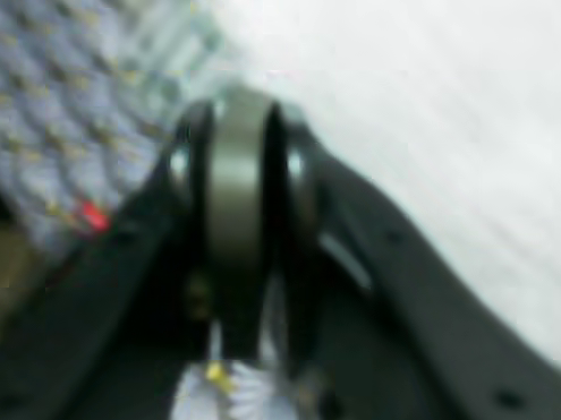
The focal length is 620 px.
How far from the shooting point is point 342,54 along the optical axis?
0.186 m

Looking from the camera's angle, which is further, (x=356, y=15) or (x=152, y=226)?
(x=356, y=15)

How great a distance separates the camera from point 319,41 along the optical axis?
0.190m

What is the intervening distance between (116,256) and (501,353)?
4.7 cm

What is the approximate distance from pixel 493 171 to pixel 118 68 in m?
0.145

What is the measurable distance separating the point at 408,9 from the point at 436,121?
0.113ft

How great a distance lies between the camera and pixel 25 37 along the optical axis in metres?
0.266

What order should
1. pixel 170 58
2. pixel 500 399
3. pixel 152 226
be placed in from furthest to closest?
pixel 170 58
pixel 152 226
pixel 500 399

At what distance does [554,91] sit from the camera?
156 millimetres

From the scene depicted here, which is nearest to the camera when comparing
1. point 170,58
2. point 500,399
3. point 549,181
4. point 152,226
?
point 500,399

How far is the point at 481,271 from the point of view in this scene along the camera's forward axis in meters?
0.161

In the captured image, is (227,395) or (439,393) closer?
(439,393)

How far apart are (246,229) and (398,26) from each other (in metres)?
0.109

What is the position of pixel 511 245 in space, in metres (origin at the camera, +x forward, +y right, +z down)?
(0.158, 0.058, 0.009)

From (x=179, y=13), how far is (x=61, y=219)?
9.3 centimetres

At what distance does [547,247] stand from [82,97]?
0.178 m

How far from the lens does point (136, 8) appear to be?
0.232 meters

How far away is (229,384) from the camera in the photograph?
195 millimetres

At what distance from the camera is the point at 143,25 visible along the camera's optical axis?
0.755ft

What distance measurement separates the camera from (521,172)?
0.159 metres

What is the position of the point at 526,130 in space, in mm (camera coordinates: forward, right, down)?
(159, 62, -20)

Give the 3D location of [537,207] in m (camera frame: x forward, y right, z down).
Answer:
(0.156, 0.064, -0.001)
